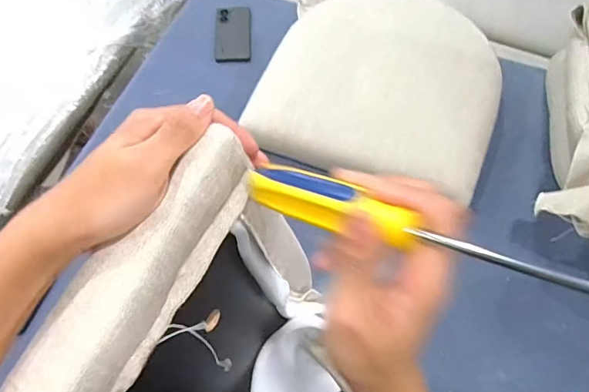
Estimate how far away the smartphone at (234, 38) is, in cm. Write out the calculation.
Edge pixels: (232, 6), (232, 62)
Physical size parallel to the image plane ≈ 12.3 cm
Size in pixels = 62 − 6 = 56 px
Focal length ≈ 450 px
Distance = focal length × physical size ÷ size in pixels = 450 × 12.3 ÷ 56 = 98.8 cm
